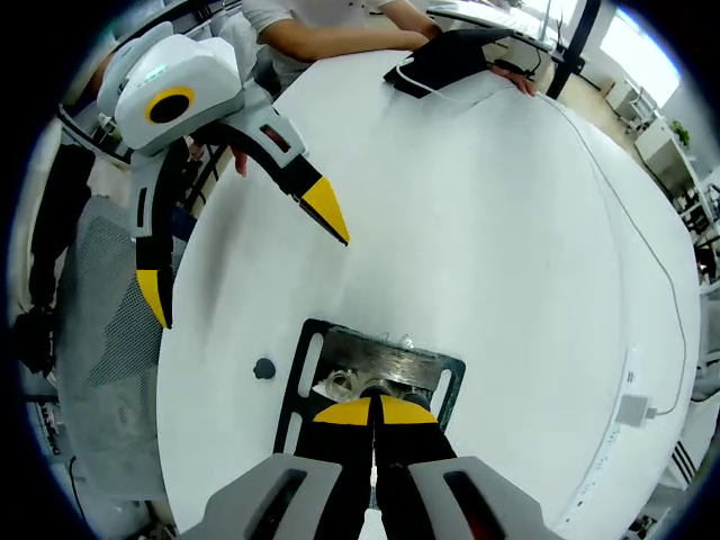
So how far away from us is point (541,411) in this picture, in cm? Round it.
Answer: about 17 cm
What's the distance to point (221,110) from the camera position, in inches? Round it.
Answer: about 4 in
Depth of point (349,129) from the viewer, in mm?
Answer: about 238 mm
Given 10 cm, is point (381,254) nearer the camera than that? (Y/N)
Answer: N
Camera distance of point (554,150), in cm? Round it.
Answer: about 22 cm
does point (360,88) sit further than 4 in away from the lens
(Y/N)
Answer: Y
